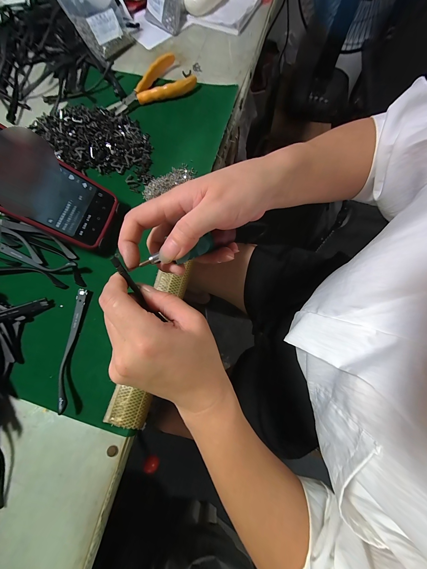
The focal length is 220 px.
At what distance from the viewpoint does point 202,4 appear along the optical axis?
388mm

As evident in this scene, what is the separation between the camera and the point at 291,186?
19.9 centimetres

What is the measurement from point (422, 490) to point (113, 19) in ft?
2.221

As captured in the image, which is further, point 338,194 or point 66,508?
point 338,194

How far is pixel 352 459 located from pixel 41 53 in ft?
2.377

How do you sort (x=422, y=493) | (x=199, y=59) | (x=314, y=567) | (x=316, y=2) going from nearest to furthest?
(x=422, y=493), (x=314, y=567), (x=199, y=59), (x=316, y=2)

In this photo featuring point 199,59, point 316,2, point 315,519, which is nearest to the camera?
point 315,519

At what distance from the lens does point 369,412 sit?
0.555 feet

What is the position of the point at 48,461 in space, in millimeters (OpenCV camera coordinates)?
(-169, 182, 222)

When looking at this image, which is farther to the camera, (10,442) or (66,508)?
(10,442)

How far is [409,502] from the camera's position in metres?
0.134

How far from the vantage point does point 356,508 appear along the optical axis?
17.8 centimetres

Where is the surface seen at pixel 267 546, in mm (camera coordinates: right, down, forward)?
(47, 227, 187)

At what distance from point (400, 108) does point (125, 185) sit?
0.337 m

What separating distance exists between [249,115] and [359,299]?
0.829 metres

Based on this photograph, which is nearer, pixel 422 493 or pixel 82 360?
pixel 422 493

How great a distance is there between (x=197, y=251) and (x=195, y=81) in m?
0.330

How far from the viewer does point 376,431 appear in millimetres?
161

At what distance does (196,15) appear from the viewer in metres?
0.399

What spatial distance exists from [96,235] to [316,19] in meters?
0.806

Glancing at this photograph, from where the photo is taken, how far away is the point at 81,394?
9.25 inches

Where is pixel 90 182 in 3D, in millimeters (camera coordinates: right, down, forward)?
(-150, -124, 263)

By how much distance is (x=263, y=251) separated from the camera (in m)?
0.439
